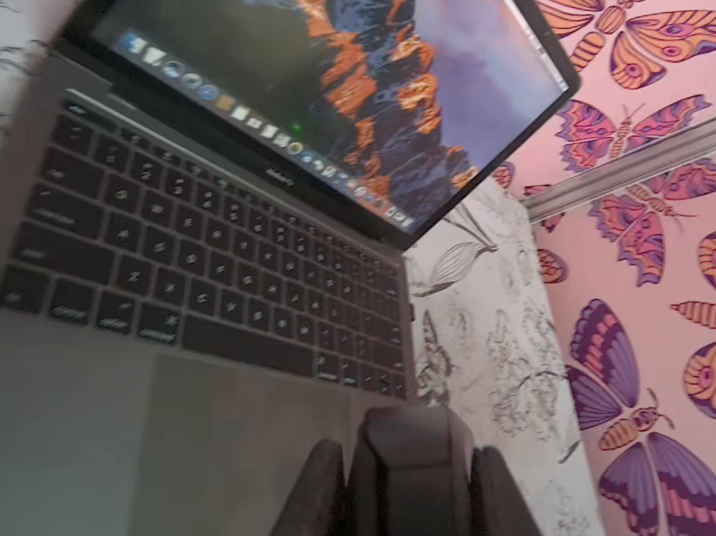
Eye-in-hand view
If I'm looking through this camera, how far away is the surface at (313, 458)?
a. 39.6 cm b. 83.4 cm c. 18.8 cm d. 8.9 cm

d. 8.9 cm

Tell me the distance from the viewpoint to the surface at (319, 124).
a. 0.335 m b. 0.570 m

a. 0.335 m

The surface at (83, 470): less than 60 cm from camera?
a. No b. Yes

b. Yes

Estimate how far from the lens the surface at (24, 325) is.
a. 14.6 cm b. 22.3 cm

b. 22.3 cm

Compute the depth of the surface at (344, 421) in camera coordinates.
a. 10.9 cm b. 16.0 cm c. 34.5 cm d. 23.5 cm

c. 34.5 cm

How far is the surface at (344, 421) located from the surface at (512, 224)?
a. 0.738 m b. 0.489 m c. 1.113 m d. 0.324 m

b. 0.489 m

